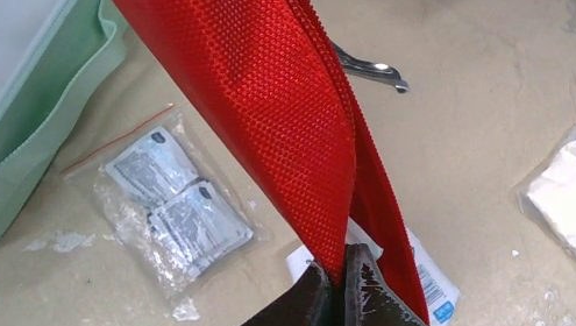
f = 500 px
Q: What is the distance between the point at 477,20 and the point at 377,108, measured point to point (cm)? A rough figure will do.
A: 13 cm
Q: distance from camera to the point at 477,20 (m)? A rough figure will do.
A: 0.43 m
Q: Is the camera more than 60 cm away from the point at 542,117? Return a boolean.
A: False
